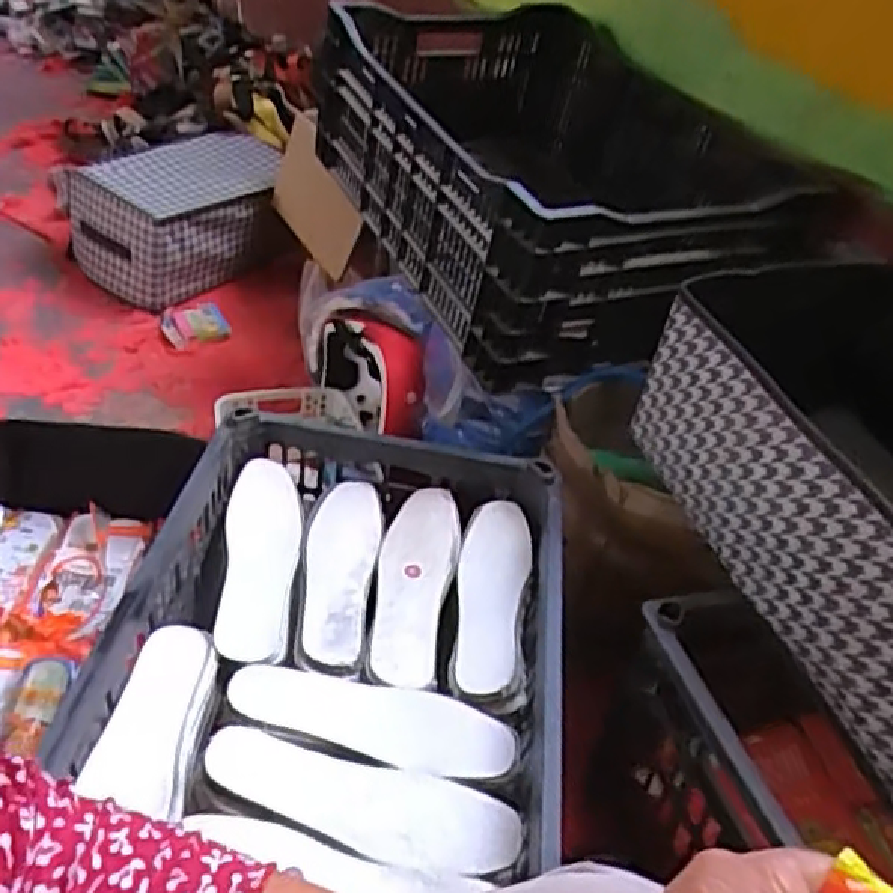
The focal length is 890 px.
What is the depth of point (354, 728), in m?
0.690
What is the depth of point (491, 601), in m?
0.802
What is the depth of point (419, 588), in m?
0.806
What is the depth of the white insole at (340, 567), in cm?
82.7
